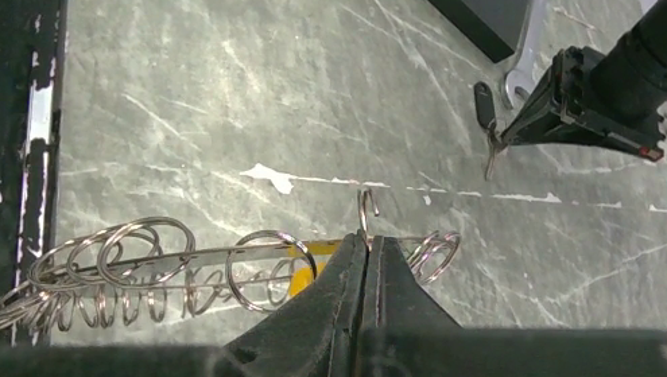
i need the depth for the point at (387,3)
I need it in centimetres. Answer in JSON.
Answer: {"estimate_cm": 47.9}
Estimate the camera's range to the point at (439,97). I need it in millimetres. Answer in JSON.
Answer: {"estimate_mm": 487}
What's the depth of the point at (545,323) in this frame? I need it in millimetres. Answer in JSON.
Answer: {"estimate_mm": 495}
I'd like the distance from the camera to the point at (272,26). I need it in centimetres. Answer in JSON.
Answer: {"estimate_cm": 41.0}
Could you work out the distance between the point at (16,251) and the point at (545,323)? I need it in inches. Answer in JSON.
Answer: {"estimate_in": 15.7}
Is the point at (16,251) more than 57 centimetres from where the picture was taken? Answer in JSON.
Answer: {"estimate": false}
